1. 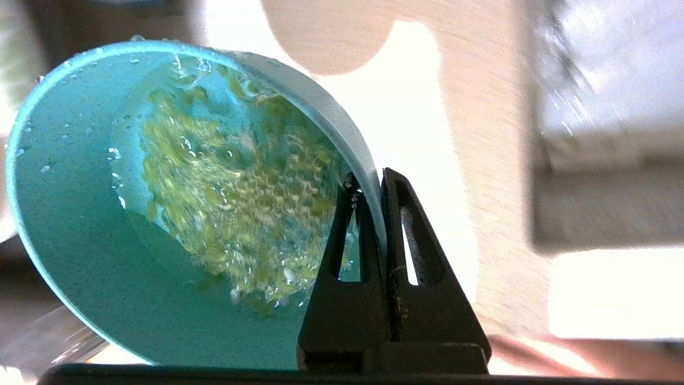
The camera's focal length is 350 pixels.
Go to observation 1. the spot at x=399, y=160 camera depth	34.6 cm.
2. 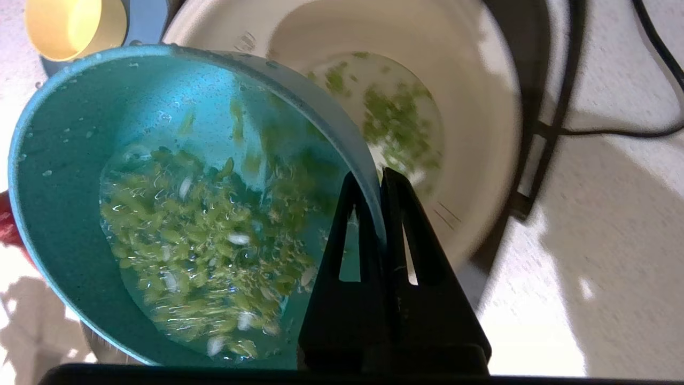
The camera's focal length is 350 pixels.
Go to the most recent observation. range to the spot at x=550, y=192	32.5 cm.
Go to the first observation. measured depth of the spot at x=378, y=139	34.4 cm.
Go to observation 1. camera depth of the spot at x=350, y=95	33.5 cm.
